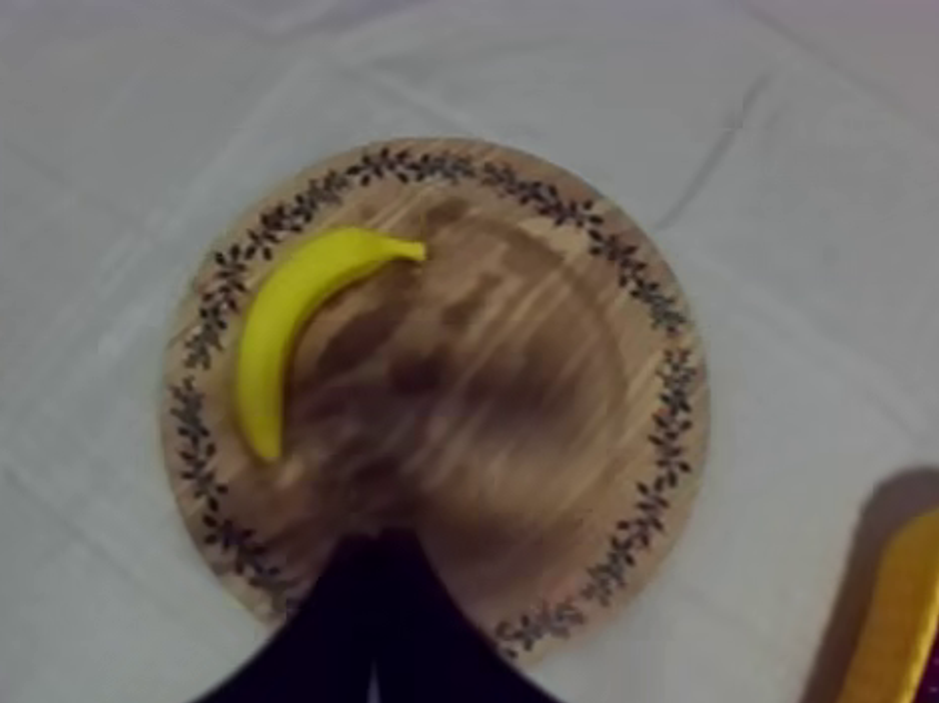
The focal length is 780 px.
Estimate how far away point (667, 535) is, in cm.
39.9
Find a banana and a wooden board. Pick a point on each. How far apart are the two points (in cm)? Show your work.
Banana: pixel (343, 255), depth ≈ 42.5 cm
Wooden board: pixel (497, 425), depth ≈ 42.9 cm
Gap in the image plane ≈ 12.7 cm
Depth gap = 42.9 - 42.5 = 0.4 cm
Straight-line distance = √(gap in the image plane² + depth gap²) = √(12.7² + 0.4²) = 12.7 cm
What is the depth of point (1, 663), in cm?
41.6
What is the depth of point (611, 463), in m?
0.416
